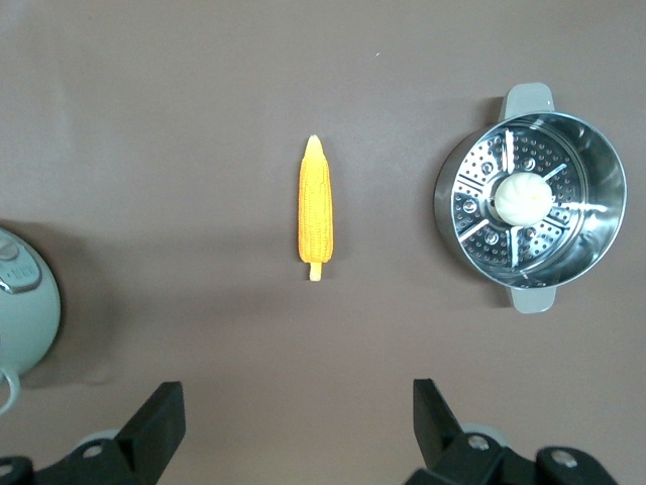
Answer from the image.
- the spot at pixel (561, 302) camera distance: 62 centimeters.
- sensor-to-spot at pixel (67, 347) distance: 61 centimeters.
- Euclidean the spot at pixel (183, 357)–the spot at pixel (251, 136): 36 centimeters.
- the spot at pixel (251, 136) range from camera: 57 centimeters.
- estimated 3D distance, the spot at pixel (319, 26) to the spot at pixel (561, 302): 56 centimeters.
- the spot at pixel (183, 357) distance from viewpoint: 62 centimeters.
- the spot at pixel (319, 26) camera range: 55 centimeters.
